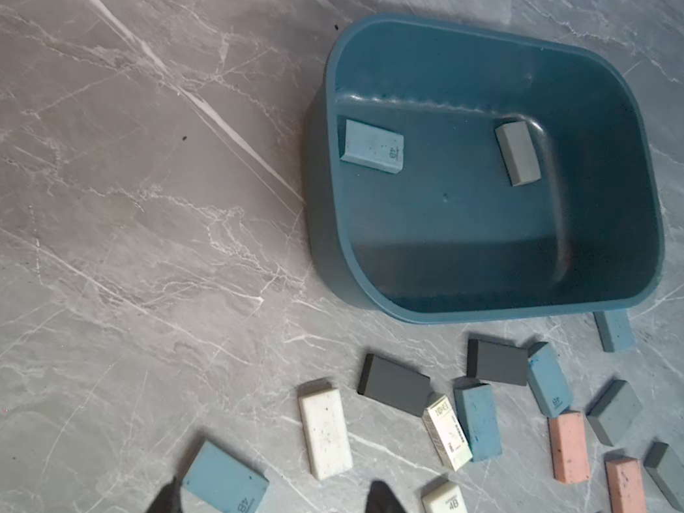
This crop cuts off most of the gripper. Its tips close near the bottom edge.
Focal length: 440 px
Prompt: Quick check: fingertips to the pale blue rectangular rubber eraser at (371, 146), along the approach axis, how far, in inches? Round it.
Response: That'd be 9 in.

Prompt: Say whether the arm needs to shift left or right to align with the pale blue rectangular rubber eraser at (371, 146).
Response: Right, as far as I can tell.

